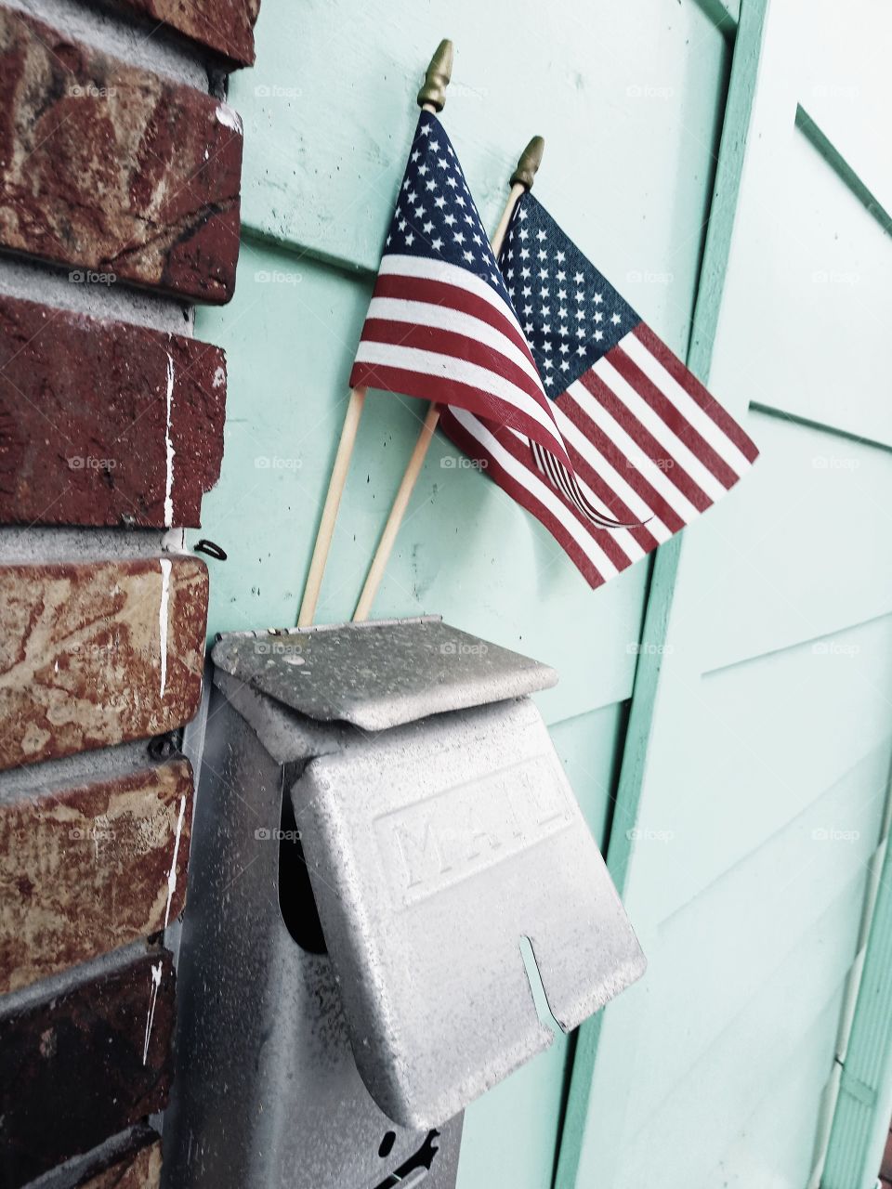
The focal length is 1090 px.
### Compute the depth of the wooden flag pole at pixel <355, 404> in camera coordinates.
The camera is 16.4 inches from the wooden flag pole at pixel <355, 404>.

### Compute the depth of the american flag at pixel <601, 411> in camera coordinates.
The camera is 20.7 inches from the american flag at pixel <601, 411>.

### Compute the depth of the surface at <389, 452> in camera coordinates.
The camera is 17.8 inches from the surface at <389, 452>.

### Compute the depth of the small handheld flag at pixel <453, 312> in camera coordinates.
The camera is 16.3 inches from the small handheld flag at pixel <453, 312>.

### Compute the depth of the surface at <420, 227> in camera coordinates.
The camera is 16.2 inches from the surface at <420, 227>.

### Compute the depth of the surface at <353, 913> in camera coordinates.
The camera is 13.1 inches from the surface at <353, 913>.

